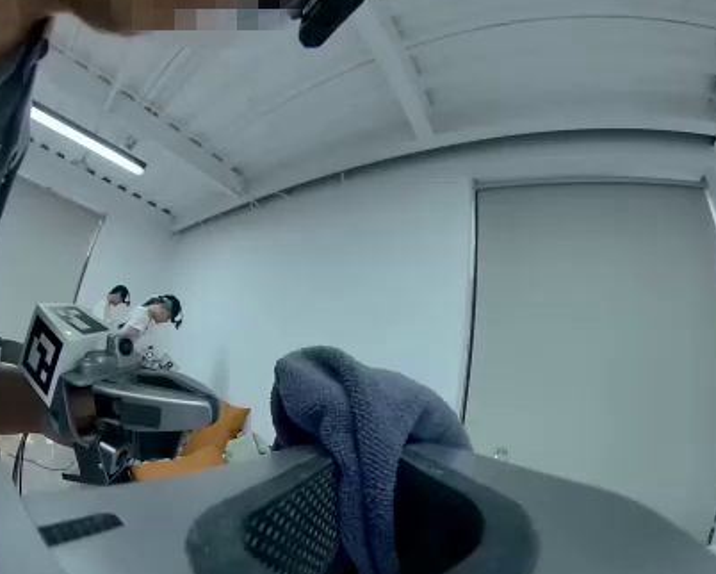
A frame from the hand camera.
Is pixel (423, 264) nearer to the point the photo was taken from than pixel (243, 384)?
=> yep
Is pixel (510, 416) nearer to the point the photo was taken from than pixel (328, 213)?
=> yep
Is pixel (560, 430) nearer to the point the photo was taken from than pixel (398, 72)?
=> yep
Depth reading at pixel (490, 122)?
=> 1.32 m or so.
